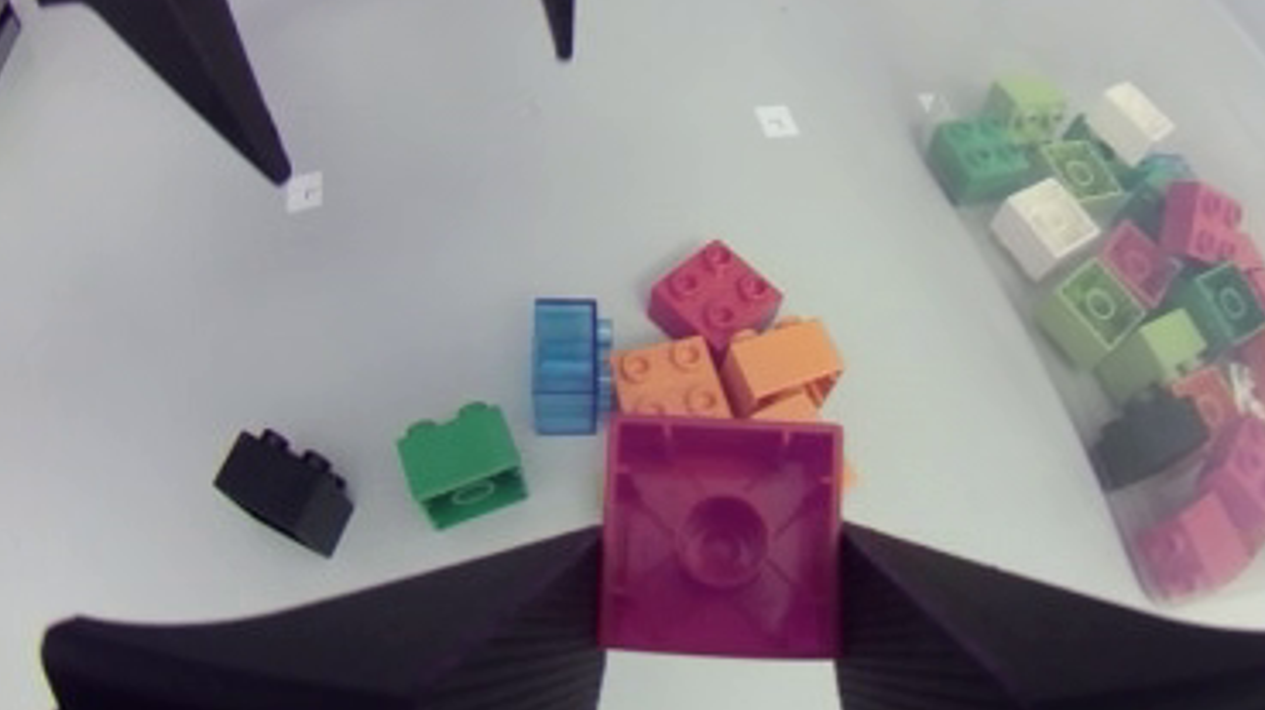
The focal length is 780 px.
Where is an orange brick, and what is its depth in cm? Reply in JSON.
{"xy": [666, 379], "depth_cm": 23.5}
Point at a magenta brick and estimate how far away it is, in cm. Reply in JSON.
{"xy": [718, 519], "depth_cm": 9.8}
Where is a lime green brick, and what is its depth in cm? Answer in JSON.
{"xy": [1085, 310], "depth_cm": 25.1}
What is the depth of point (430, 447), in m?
0.200
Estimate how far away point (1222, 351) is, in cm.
18.9
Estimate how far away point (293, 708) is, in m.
0.037
